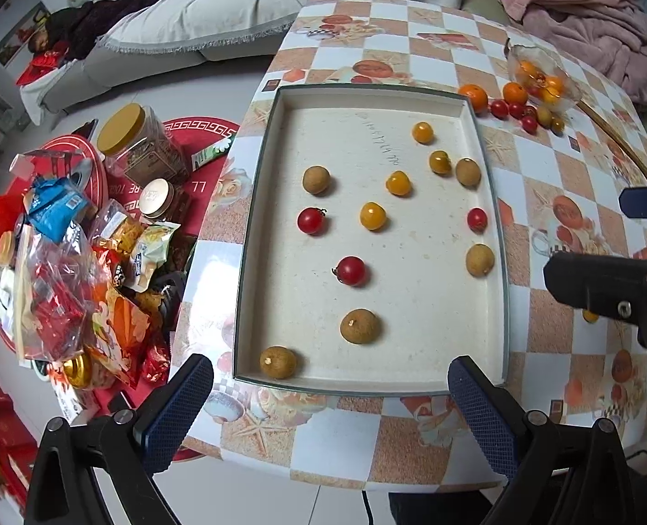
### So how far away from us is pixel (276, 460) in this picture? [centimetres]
Looks like 19.6 centimetres.

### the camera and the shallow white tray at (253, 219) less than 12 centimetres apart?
No.

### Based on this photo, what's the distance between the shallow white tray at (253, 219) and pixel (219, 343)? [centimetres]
Around 11.3 centimetres.

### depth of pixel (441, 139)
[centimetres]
That's 26.5 centimetres.

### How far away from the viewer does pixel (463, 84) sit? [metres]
0.292 metres or so.

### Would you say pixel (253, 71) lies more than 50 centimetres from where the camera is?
Yes.

